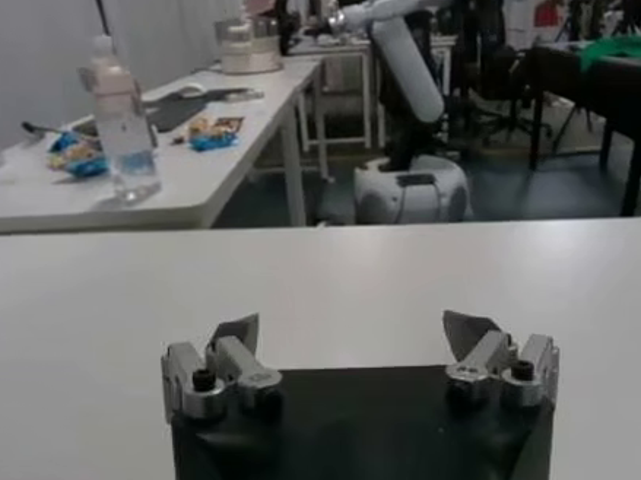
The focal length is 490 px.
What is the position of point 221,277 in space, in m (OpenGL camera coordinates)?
(-0.104, -0.041, -0.527)

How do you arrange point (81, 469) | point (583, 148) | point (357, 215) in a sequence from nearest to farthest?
point (81, 469) → point (357, 215) → point (583, 148)

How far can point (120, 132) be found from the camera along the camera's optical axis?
73.7 cm

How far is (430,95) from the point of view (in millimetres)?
2181

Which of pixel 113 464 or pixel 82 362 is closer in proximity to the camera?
pixel 113 464

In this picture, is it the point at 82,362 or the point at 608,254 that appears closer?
the point at 82,362

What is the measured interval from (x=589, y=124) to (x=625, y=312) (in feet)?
13.26

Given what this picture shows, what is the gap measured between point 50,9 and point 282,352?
9.119ft

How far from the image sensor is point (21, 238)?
2.213ft

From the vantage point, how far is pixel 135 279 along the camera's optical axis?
1.780 ft

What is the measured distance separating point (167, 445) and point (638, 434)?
12.18 inches

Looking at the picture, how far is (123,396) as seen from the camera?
1.241 feet

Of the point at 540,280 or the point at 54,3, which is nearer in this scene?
the point at 540,280

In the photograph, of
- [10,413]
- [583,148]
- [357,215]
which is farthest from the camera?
[583,148]

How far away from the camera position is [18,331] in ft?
1.55

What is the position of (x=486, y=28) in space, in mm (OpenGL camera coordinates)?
(1247, 1581, -3542)

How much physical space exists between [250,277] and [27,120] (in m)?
2.28

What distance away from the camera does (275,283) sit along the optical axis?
0.51 meters

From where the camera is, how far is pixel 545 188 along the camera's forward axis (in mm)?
2776

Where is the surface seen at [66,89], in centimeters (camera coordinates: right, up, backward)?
(-129.1, 76.7, -260.9)

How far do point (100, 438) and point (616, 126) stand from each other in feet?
7.97

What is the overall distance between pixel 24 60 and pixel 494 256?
8.278 ft

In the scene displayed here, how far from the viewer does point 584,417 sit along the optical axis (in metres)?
0.31
